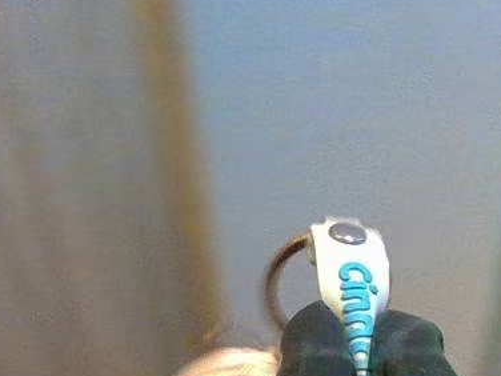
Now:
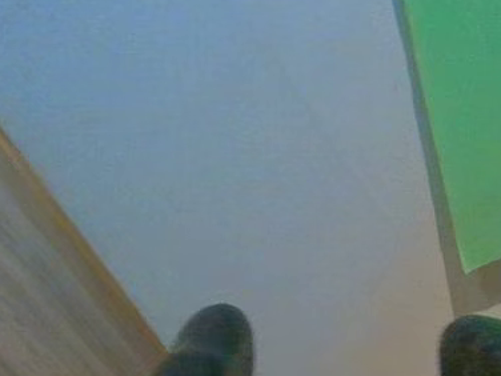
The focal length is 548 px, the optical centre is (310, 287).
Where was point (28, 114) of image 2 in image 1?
[204, 9]
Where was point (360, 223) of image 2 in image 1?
[445, 246]
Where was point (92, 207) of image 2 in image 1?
[215, 121]
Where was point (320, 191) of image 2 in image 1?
[424, 199]
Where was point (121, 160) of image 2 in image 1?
[263, 90]
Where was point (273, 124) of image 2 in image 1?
[414, 118]
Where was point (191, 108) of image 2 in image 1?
[348, 70]
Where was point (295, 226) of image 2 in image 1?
[386, 221]
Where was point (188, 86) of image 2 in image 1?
[357, 48]
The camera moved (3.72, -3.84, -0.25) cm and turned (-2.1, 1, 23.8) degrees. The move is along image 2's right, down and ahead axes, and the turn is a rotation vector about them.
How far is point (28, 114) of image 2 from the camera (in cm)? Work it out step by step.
Match in image 1: (204, 9)
Lens distortion: small
With the camera's turn undone = (204, 9) rotated by (2.1, -1, -23.8) degrees = (82, 53)
Disparity in y = 53 − 114 = -61 px
Pixels from centre = 53 − 287 = -234 px
Depth = (focal length × move down − pixels from centre × move ahead) / disparity = (548 × (-3.84) − (-234) × (-0.25)) / (-61) = (-2104.32 − 58.5) / (-61) = -2162.82 / (-61) = 35.5 cm
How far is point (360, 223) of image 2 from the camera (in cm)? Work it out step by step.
Match in image 1: (445, 246)
Lens distortion: small
With the camera's turn undone = (445, 246) rotated by (2.1, -1, -23.8) degrees = (404, 177)
Disparity in y = 177 − 223 = -46 px
Pixels from centre = 177 − 287 = -110 px
Depth = (focal length × move down − pixels from centre × move ahead) / disparity = (548 × (-3.84) − (-110) × (-0.25)) / (-46) = (-2104.32 − 27.5) / (-46) = -2131.82 / (-46) = 46.3 cm
